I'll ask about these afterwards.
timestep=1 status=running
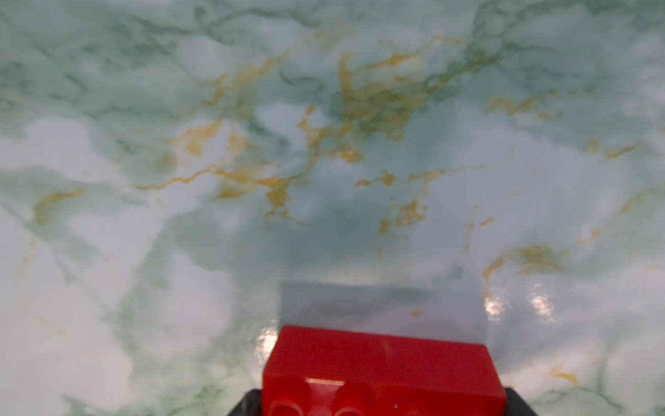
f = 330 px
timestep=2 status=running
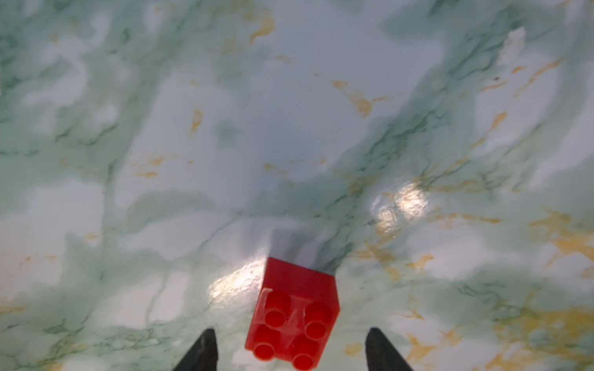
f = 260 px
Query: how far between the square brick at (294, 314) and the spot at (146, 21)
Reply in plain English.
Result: The vector from the square brick at (294, 314) to the spot at (146, 21) has a length of 11.1 centimeters.
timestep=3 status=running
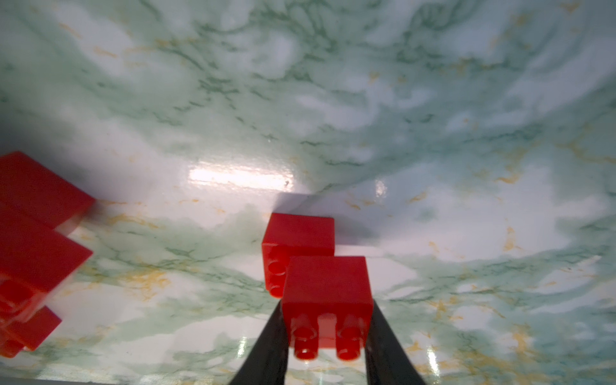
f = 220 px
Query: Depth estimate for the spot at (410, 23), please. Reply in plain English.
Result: The distance from the camera to the spot at (410, 23) is 6.7 centimeters.
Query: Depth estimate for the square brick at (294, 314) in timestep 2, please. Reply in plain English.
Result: Judging by eye, the square brick at (294, 314) in timestep 2 is 10.0 centimeters from the camera.
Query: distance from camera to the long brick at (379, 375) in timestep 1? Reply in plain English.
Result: The depth at the long brick at (379, 375) in timestep 1 is 8.2 centimeters.
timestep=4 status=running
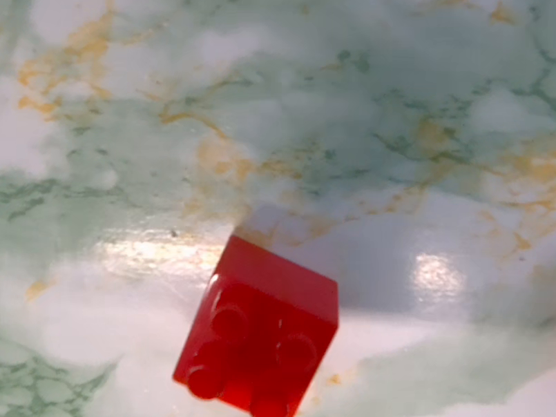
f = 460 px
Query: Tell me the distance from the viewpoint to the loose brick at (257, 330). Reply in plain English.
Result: The distance between the camera and the loose brick at (257, 330) comes out to 10.7 centimeters.
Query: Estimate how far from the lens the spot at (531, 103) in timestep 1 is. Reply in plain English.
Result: In camera coordinates, the spot at (531, 103) in timestep 1 has a depth of 7.7 centimeters.
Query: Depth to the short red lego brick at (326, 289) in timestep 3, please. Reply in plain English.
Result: The camera is separated from the short red lego brick at (326, 289) in timestep 3 by 7.4 centimeters.
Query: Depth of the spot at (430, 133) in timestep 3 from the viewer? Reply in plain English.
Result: Measured from the camera, the spot at (430, 133) in timestep 3 is 8.4 centimeters away.
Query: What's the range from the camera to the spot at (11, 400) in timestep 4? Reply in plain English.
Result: The distance between the camera and the spot at (11, 400) in timestep 4 comes out to 14.7 centimeters.
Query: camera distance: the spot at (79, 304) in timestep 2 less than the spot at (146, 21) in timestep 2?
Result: no
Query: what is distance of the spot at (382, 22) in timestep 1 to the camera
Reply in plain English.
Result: Seen from the camera, the spot at (382, 22) in timestep 1 lies at a depth of 7.8 centimeters.
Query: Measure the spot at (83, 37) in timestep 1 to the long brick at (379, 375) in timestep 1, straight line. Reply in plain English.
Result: From the spot at (83, 37) in timestep 1 to the long brick at (379, 375) in timestep 1 it is 10.7 centimeters.
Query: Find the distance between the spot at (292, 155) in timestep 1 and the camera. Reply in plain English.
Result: From the lens, the spot at (292, 155) in timestep 1 is about 8.8 centimeters away.
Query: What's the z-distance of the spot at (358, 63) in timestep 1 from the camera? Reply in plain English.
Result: Along the camera's viewing axis, the spot at (358, 63) in timestep 1 is 8.0 centimeters out.
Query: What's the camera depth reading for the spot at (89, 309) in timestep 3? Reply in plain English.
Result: From where the picture was taken, the spot at (89, 309) in timestep 3 is about 14.9 centimeters away.
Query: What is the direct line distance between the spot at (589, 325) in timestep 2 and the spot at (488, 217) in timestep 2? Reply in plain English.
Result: The distance of the spot at (589, 325) in timestep 2 from the spot at (488, 217) in timestep 2 is about 7.6 centimeters.
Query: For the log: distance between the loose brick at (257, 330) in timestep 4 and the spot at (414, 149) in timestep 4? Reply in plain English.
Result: The direct distance between the loose brick at (257, 330) in timestep 4 and the spot at (414, 149) in timestep 4 works out to 5.5 centimeters.
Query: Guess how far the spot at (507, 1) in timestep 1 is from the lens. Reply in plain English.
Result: The spot at (507, 1) in timestep 1 appears at a camera distance of 7.3 centimeters.
